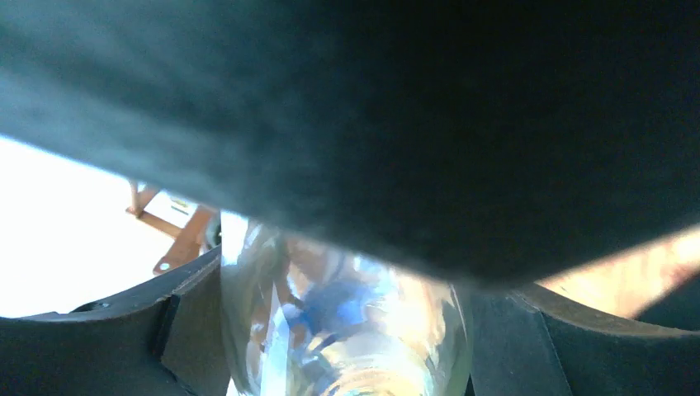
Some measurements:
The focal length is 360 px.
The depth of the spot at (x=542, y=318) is 2.9 inches.
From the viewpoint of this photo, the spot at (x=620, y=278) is 9.8 inches away.
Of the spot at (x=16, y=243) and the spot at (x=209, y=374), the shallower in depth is the spot at (x=209, y=374).
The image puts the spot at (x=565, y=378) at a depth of 2.5 inches.
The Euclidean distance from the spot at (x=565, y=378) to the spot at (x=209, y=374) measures 3.5 inches.
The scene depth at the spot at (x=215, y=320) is 4.0 inches.
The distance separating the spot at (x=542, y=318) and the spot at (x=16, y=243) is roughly 26.0 inches.
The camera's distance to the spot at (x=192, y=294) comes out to 3.5 inches.
